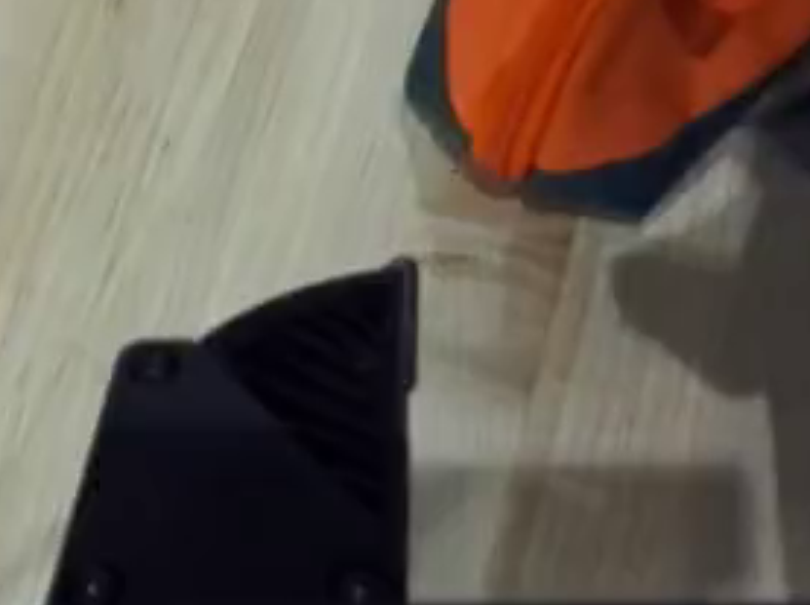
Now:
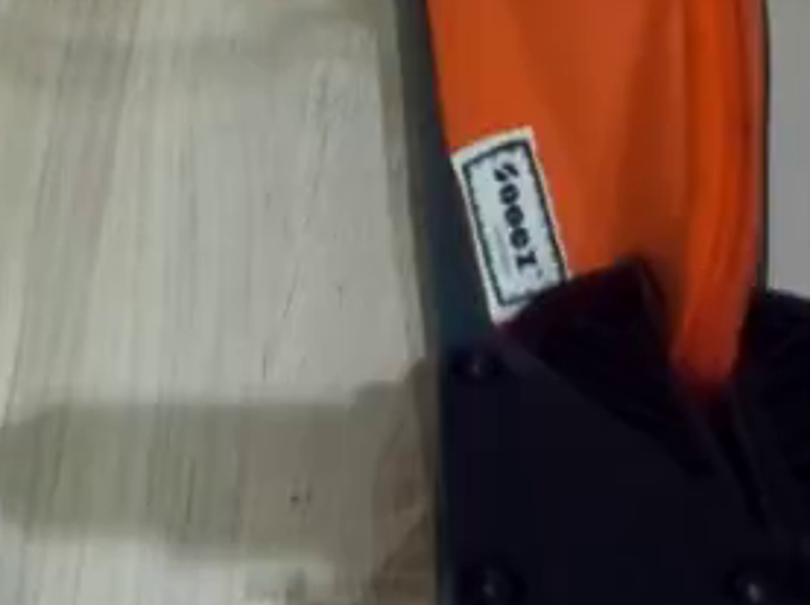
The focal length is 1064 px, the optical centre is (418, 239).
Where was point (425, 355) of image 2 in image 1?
hidden
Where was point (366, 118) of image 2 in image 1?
out of view
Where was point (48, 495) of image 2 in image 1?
[258, 134]
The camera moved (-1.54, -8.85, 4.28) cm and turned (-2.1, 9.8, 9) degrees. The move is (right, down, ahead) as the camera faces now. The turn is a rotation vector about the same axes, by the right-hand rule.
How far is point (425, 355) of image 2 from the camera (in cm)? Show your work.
Match in image 1: hidden, so can't triangulate
Depth by eye ≈ 26.3 cm
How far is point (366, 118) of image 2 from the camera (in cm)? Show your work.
Match in image 1: out of view, so can't triangulate
Depth by eye ≈ 27.6 cm
